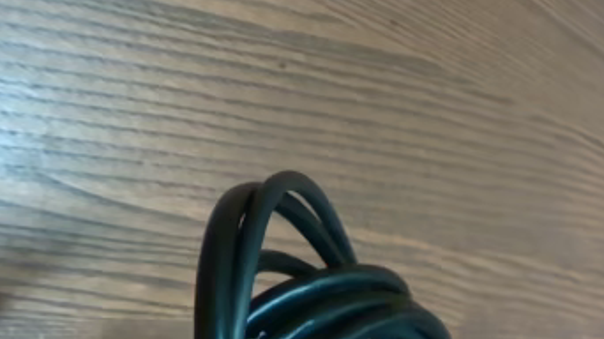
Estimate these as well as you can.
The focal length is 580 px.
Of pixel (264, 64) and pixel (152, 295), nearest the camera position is pixel (152, 295).
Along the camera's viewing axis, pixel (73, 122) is twenty-three centimetres out.
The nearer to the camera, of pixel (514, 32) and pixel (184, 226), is pixel (184, 226).
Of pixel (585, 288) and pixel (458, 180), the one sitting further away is pixel (585, 288).
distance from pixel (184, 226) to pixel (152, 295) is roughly four centimetres
